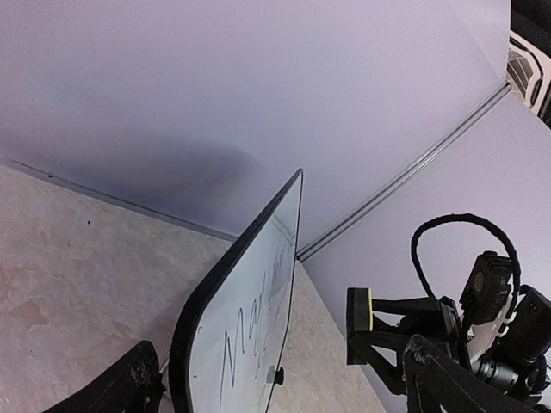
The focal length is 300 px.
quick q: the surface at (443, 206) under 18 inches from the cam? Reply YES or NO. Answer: NO
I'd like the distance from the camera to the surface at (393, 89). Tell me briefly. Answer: Measured from the camera, the surface at (393, 89) is 22.8 inches away.
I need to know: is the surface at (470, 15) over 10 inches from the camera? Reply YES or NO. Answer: YES
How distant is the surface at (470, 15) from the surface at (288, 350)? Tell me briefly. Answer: The Euclidean distance from the surface at (288, 350) to the surface at (470, 15) measures 32.0 inches.
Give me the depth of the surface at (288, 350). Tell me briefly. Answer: The surface at (288, 350) sits 21.6 inches from the camera.
